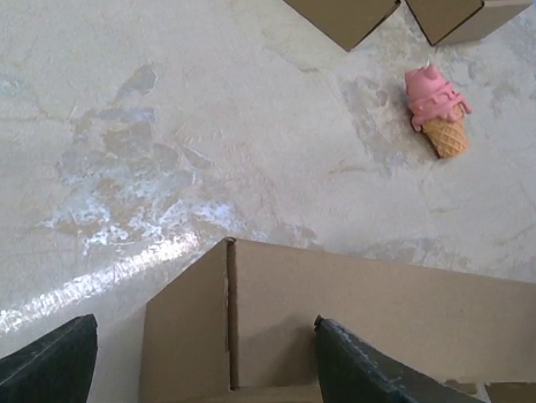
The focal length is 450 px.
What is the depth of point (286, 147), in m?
0.294
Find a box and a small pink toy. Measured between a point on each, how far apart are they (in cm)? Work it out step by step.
Box: pixel (456, 7), depth ≈ 37.6 cm
Small pink toy: pixel (437, 106), depth ≈ 33.4 cm
Offset in the image plane ≈ 10.5 cm
Depth offset = 37.6 − 33.4 = 4.2 cm
Total distance = √(offset in the image plane² + depth offset²) = √(10.5² + 4.2²) = 11.3 cm
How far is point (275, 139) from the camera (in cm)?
29.1
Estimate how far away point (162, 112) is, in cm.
25.9
